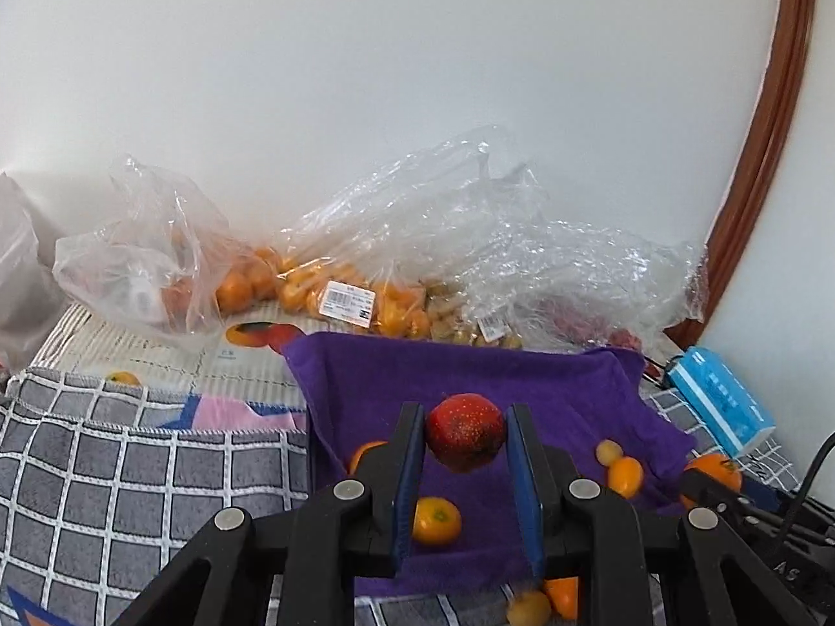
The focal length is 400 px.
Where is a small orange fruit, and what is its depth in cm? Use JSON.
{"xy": [562, 592], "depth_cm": 18.9}
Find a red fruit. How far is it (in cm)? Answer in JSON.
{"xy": [465, 431], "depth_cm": 10.9}
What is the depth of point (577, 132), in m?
0.472
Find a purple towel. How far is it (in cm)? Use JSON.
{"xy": [354, 379], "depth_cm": 31.8}
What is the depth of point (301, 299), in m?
0.386
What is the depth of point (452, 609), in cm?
18.7
